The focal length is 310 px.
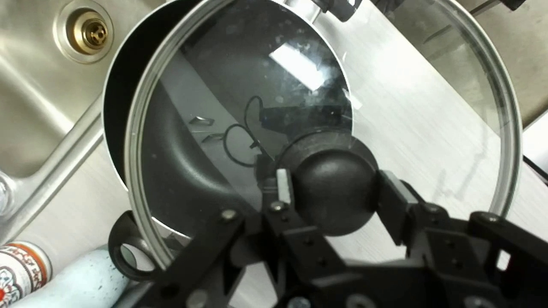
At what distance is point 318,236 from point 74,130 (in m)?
0.451

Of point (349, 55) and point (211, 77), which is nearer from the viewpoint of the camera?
point (211, 77)

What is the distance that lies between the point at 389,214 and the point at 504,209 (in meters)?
0.103

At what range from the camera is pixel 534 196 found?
15.07 inches

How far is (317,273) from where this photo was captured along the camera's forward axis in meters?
0.086

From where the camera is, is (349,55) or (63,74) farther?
(63,74)

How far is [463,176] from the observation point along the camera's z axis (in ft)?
1.273

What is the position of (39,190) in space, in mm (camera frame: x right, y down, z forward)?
(-347, 53, 465)

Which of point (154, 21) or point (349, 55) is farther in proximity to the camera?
point (349, 55)

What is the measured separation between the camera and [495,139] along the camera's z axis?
37.6 centimetres

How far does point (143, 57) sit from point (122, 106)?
0.178ft

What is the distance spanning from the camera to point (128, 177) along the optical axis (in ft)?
0.669

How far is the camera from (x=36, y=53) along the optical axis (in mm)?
631

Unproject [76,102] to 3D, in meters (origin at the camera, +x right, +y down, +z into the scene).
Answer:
(-0.396, -0.106, 0.631)

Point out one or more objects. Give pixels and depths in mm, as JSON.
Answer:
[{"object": "lid", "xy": [257, 76], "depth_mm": 198}]

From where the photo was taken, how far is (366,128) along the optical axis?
0.391 m

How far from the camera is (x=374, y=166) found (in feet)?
0.522

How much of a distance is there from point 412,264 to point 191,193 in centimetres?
14.9
